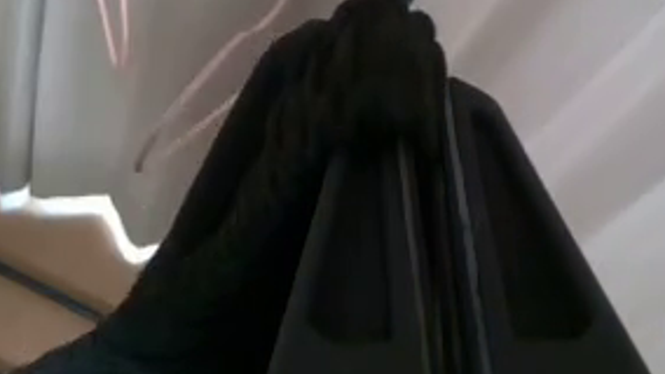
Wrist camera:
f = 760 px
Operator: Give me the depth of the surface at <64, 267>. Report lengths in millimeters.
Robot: 1422 mm
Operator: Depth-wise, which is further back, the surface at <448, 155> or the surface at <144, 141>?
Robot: the surface at <144, 141>
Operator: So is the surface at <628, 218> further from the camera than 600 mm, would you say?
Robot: yes
